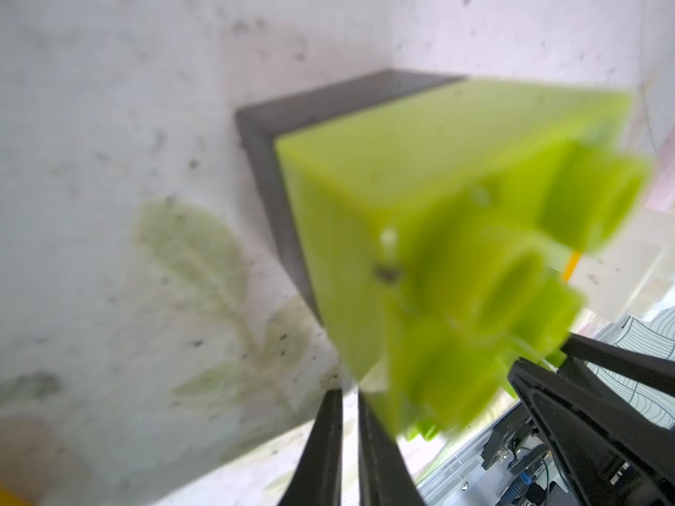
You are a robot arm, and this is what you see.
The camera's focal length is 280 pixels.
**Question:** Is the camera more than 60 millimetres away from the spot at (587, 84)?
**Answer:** yes

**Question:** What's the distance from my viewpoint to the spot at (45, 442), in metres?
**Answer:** Close to 0.054 metres.

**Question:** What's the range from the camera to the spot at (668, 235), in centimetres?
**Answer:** That's 8.3 centimetres.

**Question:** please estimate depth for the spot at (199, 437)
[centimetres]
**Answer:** The depth is 7.3 centimetres.

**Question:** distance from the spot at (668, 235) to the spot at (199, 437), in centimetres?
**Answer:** It's about 14.6 centimetres.

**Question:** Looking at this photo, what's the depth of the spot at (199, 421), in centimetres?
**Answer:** The spot at (199, 421) sits about 7.0 centimetres away.

